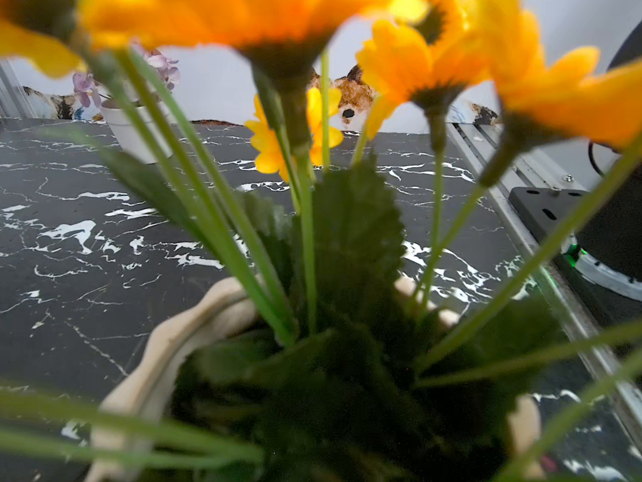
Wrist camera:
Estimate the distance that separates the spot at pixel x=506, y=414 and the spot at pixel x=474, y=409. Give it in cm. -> around 0.8 cm
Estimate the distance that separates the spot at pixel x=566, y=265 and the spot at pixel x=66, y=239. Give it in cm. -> around 36.0 cm
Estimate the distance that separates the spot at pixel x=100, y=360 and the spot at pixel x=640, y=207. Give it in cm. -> around 29.1 cm
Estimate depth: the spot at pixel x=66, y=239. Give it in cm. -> around 22.9 cm
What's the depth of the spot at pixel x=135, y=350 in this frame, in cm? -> around 15.8 cm
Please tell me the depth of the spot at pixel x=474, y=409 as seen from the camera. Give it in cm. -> around 8.6 cm
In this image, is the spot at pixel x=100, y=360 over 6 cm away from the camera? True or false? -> true
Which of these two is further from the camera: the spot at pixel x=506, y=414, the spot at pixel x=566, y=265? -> the spot at pixel x=566, y=265
